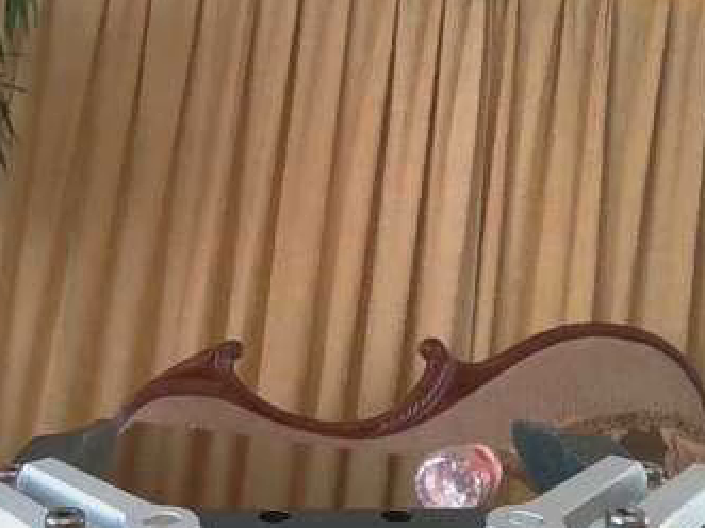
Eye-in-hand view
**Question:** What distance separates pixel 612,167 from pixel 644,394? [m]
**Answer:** 1.01

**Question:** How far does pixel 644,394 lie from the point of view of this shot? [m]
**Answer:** 2.36

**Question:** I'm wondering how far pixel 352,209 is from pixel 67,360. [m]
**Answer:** 1.10

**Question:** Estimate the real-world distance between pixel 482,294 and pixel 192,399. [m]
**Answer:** 1.16

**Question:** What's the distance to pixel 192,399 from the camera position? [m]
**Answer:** 2.24

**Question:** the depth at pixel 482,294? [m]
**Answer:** 2.96

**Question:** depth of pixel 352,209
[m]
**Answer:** 2.90

